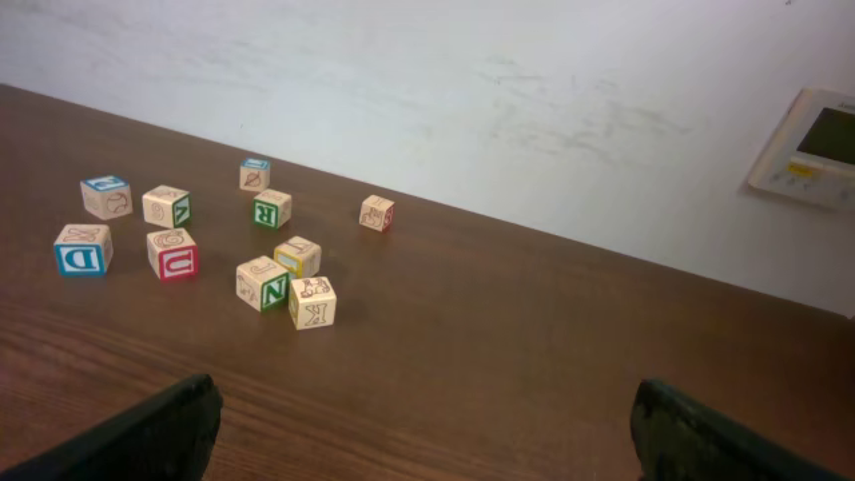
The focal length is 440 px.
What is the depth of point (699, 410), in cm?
7.5
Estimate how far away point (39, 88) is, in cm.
65.5
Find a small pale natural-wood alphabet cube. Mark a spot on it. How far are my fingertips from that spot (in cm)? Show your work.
Where the fingertips would meet: at (422, 398), depth ≈ 9.5 cm
Small pale natural-wood alphabet cube: at (84, 241), depth ≈ 33.6 cm
Ahead = object depth - fingertip depth = 33.6 - 9.5 = 24.1 cm
Right of the fingertips ≈ -26.5 cm
Down from the fingertips ≈ -3.3 cm
Total distance = √(ahead² + right² + down²) = √(24.1² + (-26.5)² + (-3.3)²) = 36.0 cm
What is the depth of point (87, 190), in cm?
40.9
